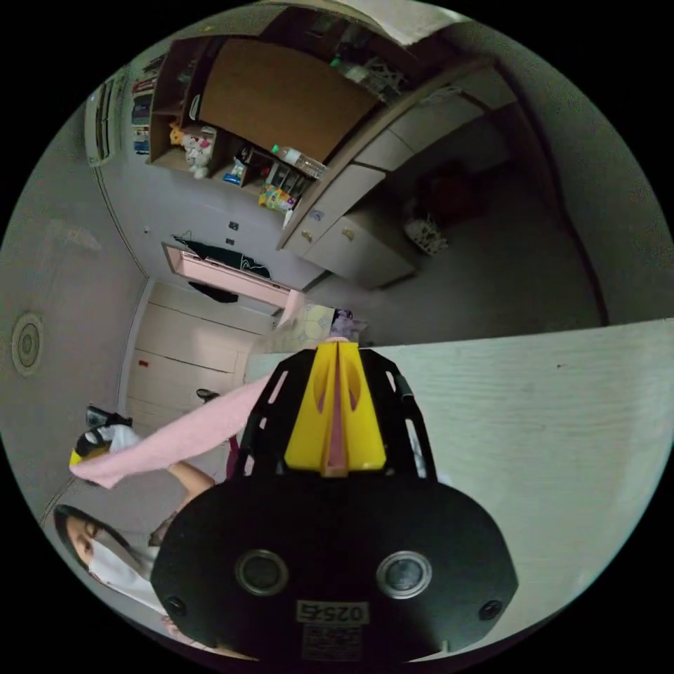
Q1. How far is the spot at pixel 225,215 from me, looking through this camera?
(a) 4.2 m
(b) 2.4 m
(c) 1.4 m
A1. c

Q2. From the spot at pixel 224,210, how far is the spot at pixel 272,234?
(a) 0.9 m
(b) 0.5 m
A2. b

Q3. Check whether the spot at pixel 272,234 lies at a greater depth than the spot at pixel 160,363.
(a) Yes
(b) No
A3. b

